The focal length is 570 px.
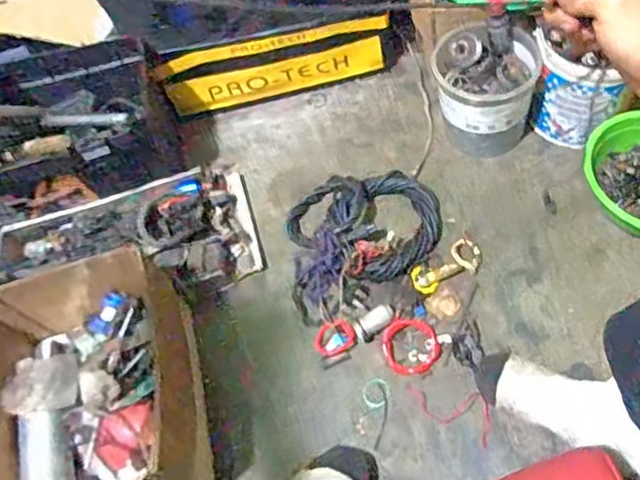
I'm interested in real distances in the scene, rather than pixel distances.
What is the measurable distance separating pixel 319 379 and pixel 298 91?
530 mm

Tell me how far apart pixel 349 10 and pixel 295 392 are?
25.32 inches

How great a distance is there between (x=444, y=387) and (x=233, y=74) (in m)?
0.64

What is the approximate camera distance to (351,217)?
910 mm

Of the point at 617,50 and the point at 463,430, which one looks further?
the point at 463,430

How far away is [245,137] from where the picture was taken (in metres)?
1.05

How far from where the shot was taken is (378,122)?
1022mm

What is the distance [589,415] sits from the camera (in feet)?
2.19

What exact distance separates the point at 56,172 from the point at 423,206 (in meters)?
0.54

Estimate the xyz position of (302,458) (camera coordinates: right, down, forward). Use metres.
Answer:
(-0.014, 0.275, 0.795)

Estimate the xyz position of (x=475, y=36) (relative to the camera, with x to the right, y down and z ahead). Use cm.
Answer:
(24.5, -32.5, 85.1)

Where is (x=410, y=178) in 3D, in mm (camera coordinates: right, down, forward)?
(151, -102, 931)

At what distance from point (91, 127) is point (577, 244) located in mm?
765

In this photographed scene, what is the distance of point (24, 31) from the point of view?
928mm

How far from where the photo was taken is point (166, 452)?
2.524ft

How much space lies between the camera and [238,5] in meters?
0.98

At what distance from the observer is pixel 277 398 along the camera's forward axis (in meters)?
0.84

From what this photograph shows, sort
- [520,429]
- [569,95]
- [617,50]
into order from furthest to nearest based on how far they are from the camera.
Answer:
[569,95] > [520,429] > [617,50]

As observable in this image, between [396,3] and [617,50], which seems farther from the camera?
[396,3]

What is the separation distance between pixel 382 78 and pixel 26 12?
56.5cm

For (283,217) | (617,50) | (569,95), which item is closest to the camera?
(617,50)

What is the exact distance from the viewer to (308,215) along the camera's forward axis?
0.94 m

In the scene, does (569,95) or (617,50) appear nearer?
(617,50)
